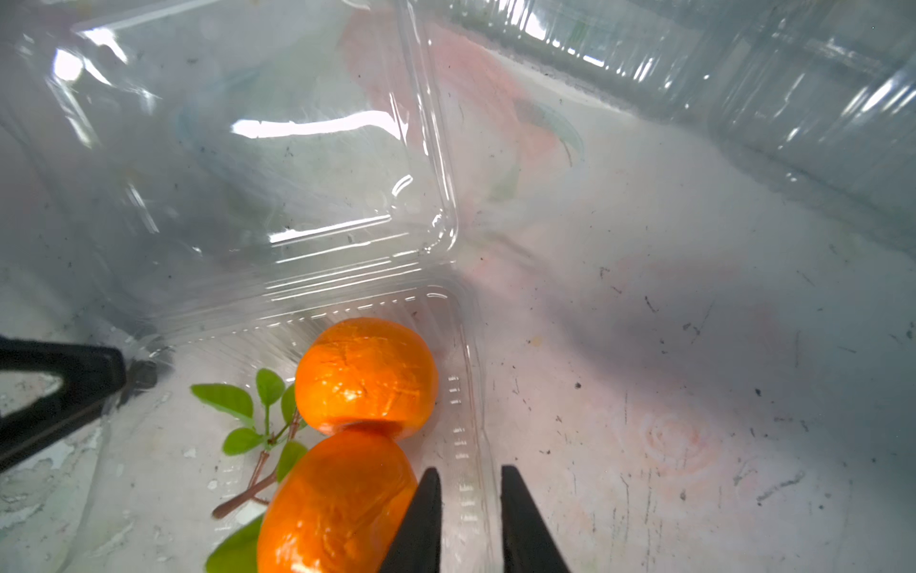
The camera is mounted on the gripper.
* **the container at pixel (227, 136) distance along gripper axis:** 7.2in
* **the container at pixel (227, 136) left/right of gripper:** left
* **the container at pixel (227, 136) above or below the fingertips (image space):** above
